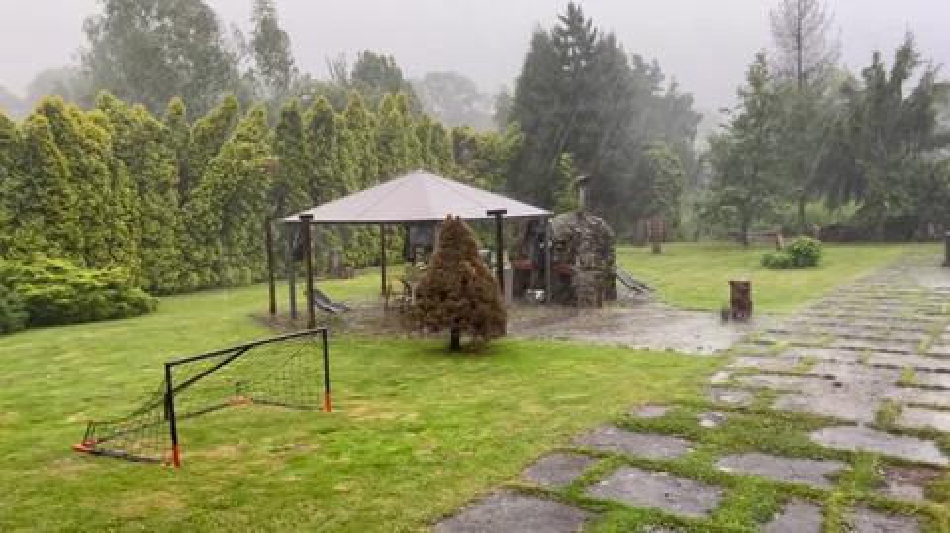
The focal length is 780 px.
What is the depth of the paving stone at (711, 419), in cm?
618.4
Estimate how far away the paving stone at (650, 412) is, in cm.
643.4
